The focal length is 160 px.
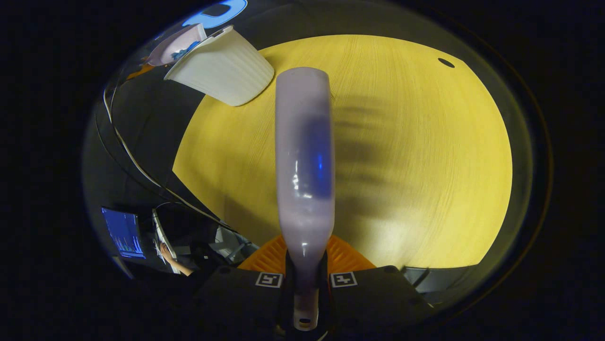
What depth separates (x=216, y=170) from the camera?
0.336 m

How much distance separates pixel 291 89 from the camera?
0.285 feet

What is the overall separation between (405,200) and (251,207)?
0.266 m

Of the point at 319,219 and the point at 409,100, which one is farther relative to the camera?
the point at 409,100

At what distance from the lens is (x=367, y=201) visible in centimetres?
19.9

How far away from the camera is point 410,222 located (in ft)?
0.547

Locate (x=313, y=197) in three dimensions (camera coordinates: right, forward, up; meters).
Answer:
(0.006, 0.089, -0.016)

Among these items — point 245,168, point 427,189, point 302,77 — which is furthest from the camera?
point 245,168

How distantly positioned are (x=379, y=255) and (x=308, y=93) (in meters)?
0.247

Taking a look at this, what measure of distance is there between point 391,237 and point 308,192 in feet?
0.590

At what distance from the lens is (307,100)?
0.086 meters

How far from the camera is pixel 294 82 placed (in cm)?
8.6

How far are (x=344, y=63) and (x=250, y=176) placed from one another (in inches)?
13.39

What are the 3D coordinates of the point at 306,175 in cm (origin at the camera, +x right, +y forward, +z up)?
(0.1, 8.8, -0.1)

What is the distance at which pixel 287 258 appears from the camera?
0.305 ft

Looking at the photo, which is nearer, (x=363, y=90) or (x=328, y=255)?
(x=328, y=255)

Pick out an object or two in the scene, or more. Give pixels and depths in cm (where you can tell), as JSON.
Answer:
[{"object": "bin", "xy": [221, 71]}, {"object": "broom", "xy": [305, 157], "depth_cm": 8.7}, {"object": "dustpan", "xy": [177, 45]}, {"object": "desktop", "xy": [416, 157], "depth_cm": 17.3}]

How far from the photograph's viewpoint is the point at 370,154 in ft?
0.668
